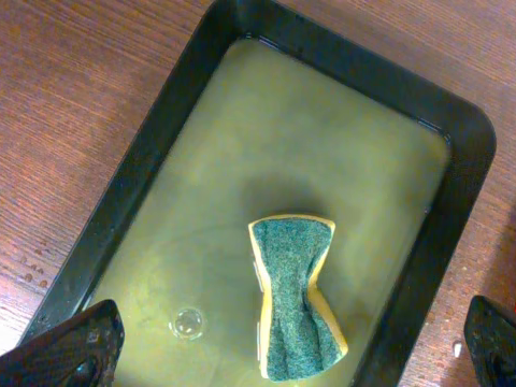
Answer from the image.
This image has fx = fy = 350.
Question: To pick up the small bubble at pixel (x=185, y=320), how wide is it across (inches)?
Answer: Just about 0.7 inches.

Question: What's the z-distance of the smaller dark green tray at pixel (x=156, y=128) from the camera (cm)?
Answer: It's roughly 20.2 centimeters from the lens.

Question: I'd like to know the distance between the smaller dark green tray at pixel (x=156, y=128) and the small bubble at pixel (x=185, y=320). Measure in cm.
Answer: 12.0 centimeters

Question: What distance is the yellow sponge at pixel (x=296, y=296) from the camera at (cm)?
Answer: Maybe 20.0 centimeters.

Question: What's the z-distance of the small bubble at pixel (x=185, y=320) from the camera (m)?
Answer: 0.219 meters or so.

